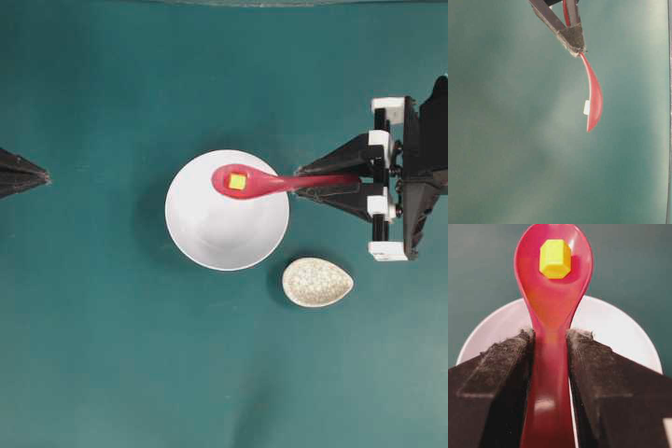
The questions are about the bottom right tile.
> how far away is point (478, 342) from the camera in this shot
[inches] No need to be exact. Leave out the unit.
14
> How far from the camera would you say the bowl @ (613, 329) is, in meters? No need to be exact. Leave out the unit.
0.37
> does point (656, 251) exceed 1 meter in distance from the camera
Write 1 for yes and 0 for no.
0
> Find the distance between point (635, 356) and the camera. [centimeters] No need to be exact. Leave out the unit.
35
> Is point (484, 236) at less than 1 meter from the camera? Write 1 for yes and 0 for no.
1
